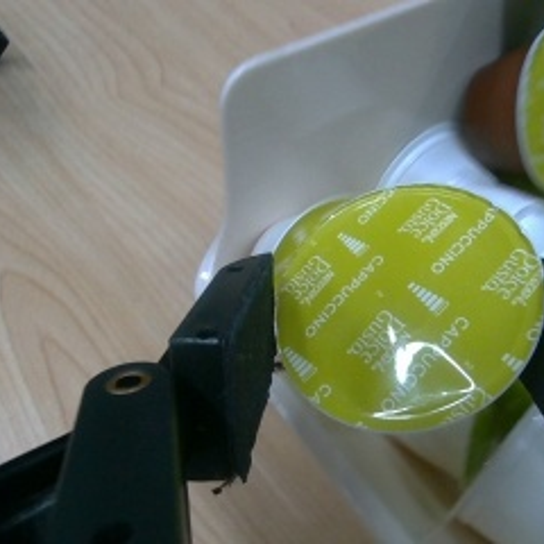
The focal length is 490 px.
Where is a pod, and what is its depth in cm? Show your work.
Pixel: (411, 307)
Edges: (404, 187), (415, 429)
Span in pixels = √((415 − 404)² + (429 − 187)²) = 242 px
Actual span ≈ 4.4 cm
Distance from the camera = focal length × actual span / span in pixels = 490 × 4.4 / 242 = 8.9 cm
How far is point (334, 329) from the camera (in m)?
0.09
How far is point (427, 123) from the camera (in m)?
0.17
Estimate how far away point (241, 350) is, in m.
0.07
